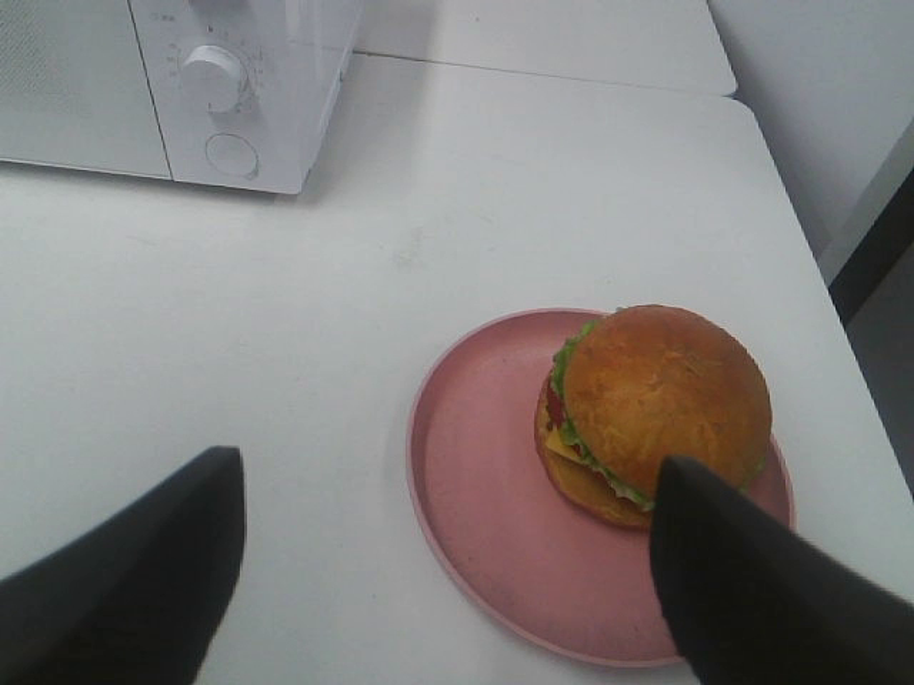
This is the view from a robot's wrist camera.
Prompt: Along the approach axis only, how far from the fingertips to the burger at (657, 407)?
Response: 180mm

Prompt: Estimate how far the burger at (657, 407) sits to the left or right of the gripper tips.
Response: Right by 93mm

